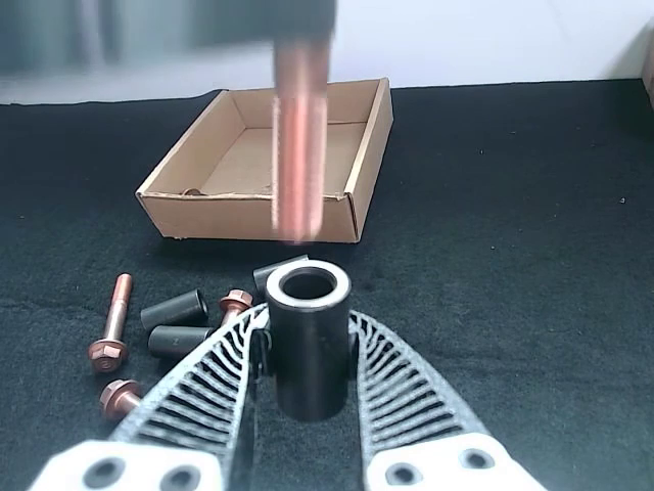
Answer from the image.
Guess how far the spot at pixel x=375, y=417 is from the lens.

8.9 centimeters

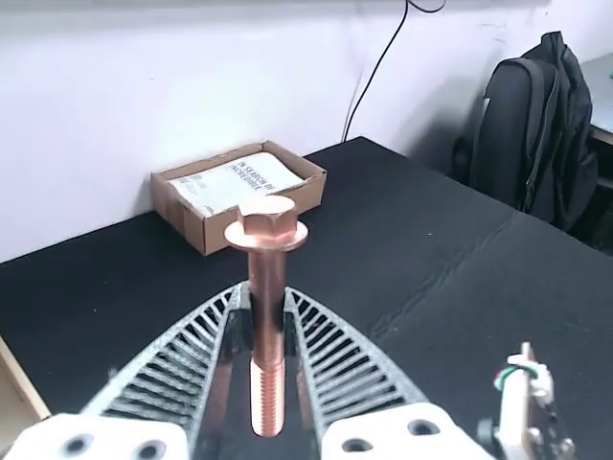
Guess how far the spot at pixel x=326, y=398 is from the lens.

8.7 centimeters

